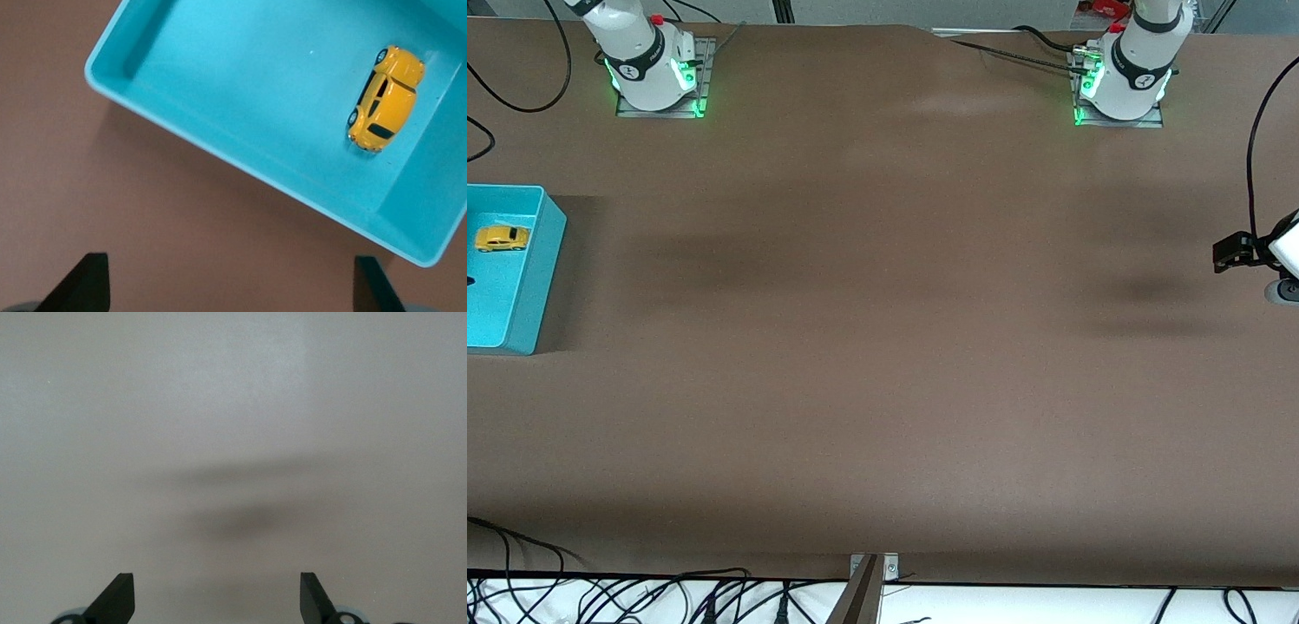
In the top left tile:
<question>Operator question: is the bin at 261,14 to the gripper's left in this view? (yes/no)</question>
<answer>no</answer>
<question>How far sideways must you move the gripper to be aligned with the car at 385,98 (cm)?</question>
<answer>12.9cm right</answer>
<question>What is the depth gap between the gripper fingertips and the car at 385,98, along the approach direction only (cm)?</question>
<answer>23.7cm</answer>
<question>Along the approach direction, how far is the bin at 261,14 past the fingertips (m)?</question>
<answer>0.251m</answer>
